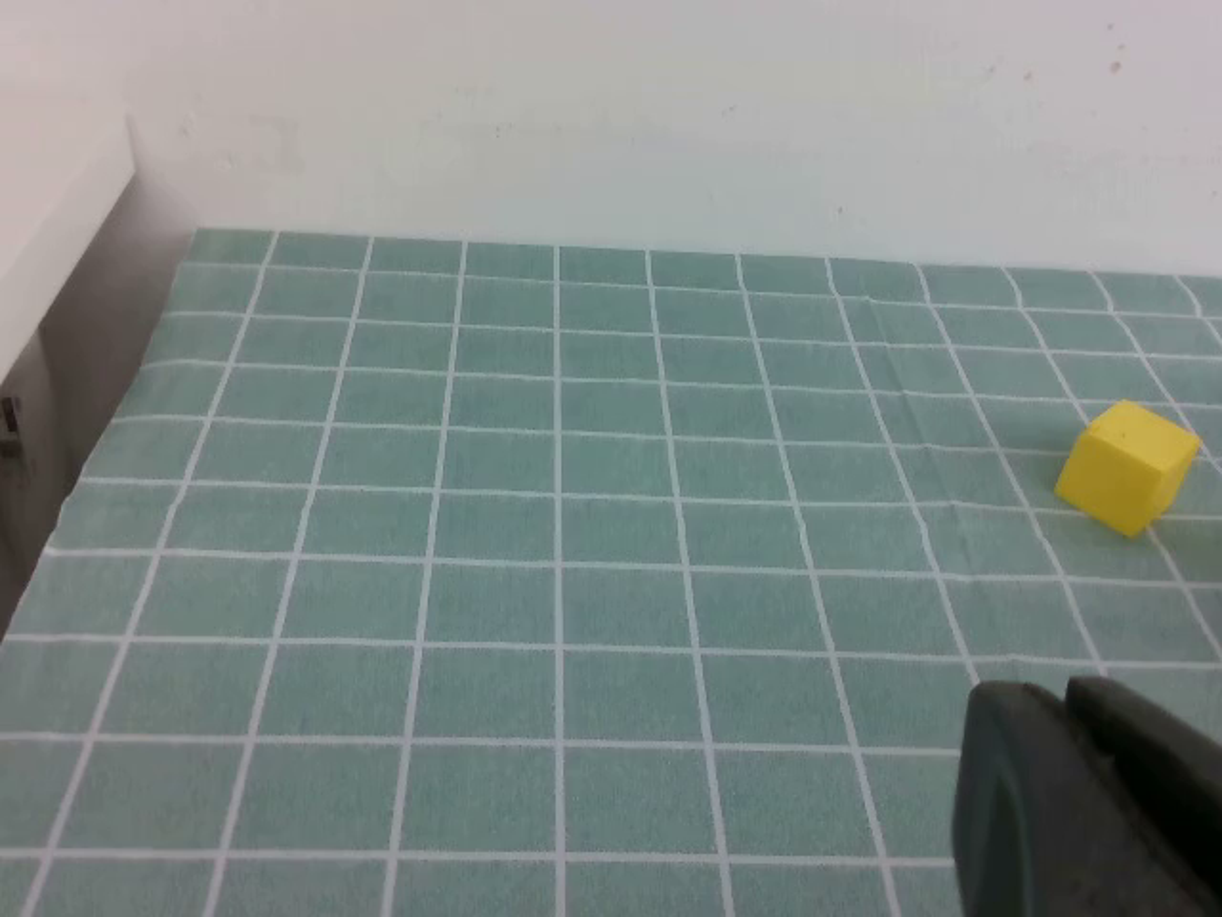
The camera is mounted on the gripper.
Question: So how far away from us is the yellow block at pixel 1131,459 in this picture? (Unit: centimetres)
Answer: Its depth is about 45.8 cm.

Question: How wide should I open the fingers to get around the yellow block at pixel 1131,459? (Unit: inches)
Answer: 1.7 in wide.

